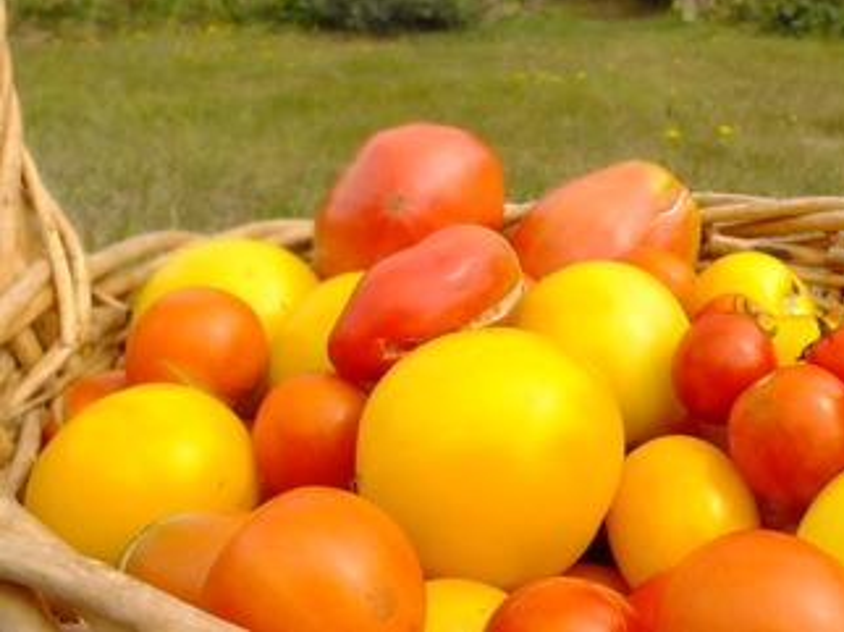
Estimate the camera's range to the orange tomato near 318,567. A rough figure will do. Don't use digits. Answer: Four hundred seventeen millimetres
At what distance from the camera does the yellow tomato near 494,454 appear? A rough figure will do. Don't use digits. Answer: Four hundred seventy-four millimetres
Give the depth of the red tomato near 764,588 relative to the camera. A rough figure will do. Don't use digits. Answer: Four hundred four millimetres
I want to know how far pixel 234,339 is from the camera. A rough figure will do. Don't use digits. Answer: Six hundred twelve millimetres
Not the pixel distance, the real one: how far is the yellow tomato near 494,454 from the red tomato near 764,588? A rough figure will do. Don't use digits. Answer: One hundred one millimetres
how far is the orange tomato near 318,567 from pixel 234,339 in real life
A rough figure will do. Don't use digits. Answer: Two hundred ten millimetres
